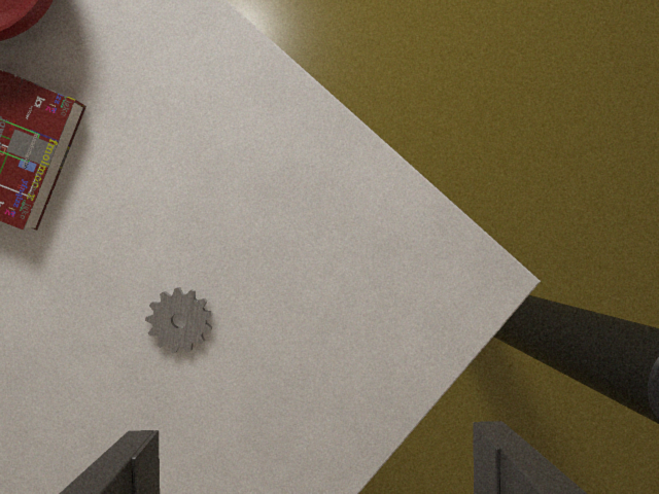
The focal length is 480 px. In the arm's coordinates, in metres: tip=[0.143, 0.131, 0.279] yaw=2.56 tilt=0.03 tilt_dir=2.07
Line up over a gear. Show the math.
Gear: at (168, 326)
Going straight down, the gripper lands at: (307, 305)
Error right in the image ≈ -0.124 m
Error up in the image ≈ -0.016 m
Image right, in the arm's axes = (cos(yaw), sin(yaw)) = (cos(2.56), sin(2.56)) = (-0.836, 0.549)
Image up, in the arm's axes = (-sin(yaw), cos(yaw)) = (-0.549, -0.836)
Move = error right · image right + error up · image up = -0.124 · (-0.836, 0.549) + (-0.016) · (-0.549, -0.836) = (0.112, -0.055) m
New position = tip + move = (0.143, 0.131) + (0.112, -0.055) = (0.255, 0.076) m
Length of the move = √(0.112² + (-0.055)²) = 0.125 m
Lined up already (within 0.02 m)? 0.125 ≥ 0.02, so no
